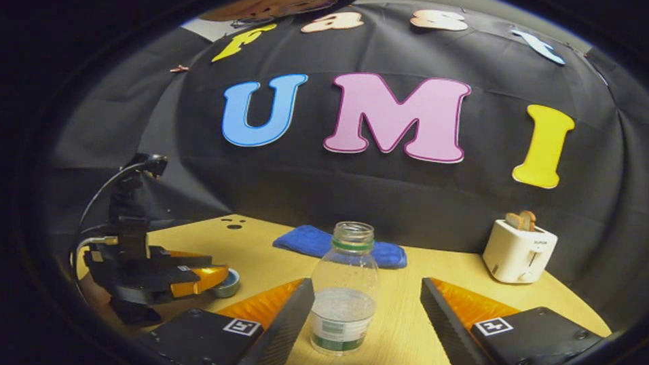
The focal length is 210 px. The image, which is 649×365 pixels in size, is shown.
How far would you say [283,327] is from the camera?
0.073 metres

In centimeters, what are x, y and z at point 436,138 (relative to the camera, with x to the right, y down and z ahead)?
(28.1, -14.3, 47.0)

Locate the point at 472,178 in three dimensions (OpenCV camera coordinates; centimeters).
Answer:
(39.7, -3.1, 45.5)

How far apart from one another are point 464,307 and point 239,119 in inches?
30.45

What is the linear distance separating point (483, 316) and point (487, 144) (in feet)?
1.807

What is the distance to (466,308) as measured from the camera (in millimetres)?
68

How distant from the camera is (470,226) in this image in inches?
19.02

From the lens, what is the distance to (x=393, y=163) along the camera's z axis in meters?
0.530

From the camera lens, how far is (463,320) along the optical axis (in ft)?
0.188

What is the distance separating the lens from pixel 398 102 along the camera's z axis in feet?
1.588

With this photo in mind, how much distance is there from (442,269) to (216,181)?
0.786 m

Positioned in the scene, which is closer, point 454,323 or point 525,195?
point 454,323

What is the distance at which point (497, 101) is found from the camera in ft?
1.205

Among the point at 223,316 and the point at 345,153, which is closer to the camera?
the point at 223,316

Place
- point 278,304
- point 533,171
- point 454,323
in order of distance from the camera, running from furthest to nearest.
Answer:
point 533,171, point 278,304, point 454,323

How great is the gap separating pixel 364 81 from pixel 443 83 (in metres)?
0.216

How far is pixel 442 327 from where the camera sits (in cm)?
6.6

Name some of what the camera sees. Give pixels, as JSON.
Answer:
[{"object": "water bottle", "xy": [343, 287]}]
